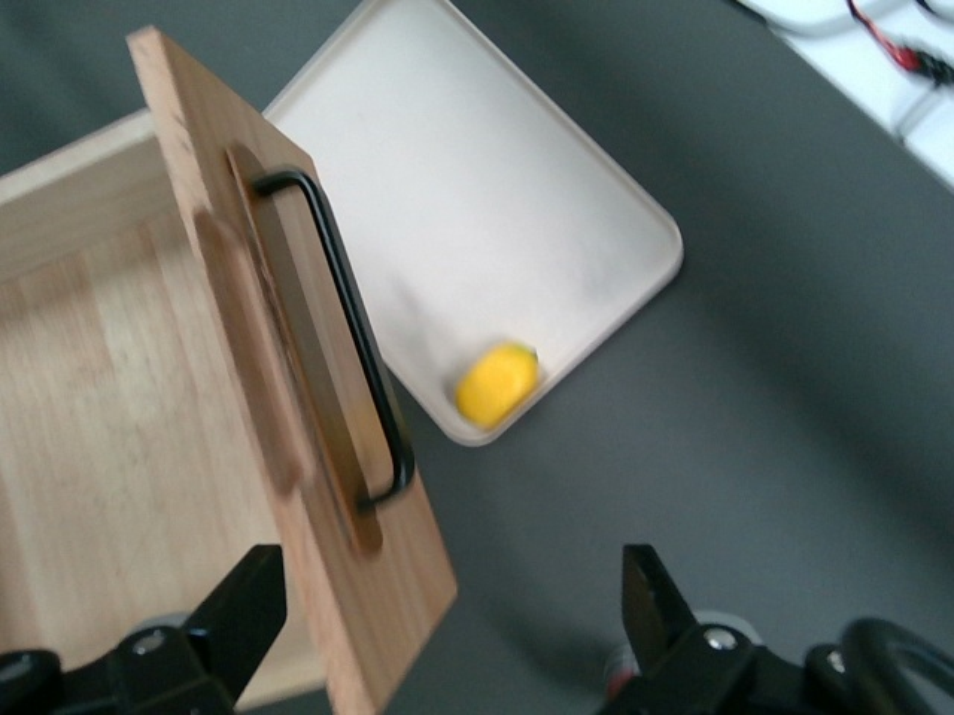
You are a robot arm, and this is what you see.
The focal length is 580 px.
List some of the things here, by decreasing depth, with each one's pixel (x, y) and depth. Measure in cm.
1. white tray: [473, 213], 52.2 cm
2. yellow lemon: [506, 374], 47.3 cm
3. wooden drawer: [184, 389], 33.6 cm

